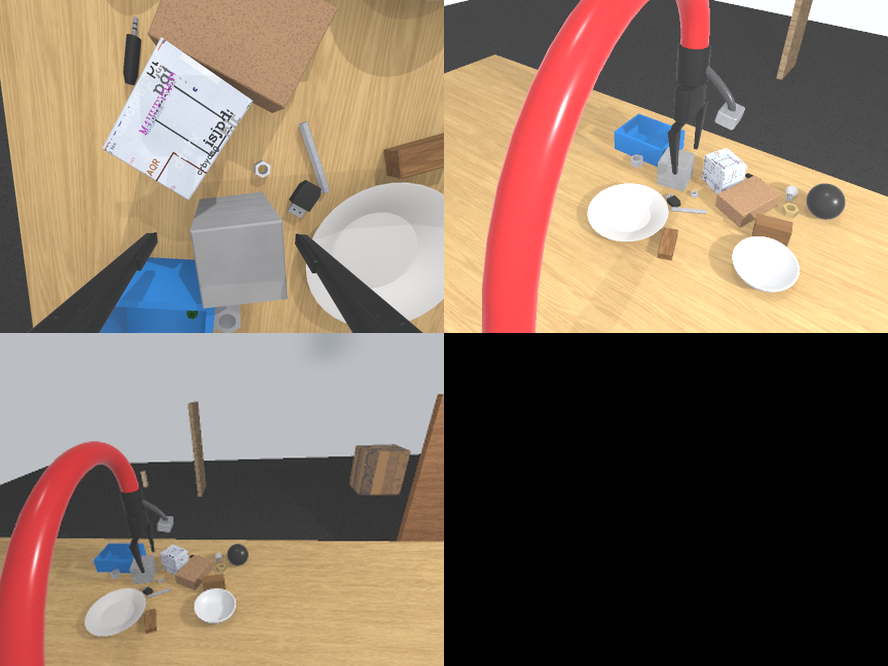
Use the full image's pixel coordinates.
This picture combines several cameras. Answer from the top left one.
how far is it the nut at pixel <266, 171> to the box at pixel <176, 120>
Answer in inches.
3.7 in

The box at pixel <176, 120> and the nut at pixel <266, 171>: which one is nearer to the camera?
The box

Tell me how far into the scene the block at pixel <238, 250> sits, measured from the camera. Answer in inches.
4.5 in

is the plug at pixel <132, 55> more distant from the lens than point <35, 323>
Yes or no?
No

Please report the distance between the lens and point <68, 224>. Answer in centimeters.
17.2 cm

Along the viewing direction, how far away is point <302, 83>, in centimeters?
15.2 cm

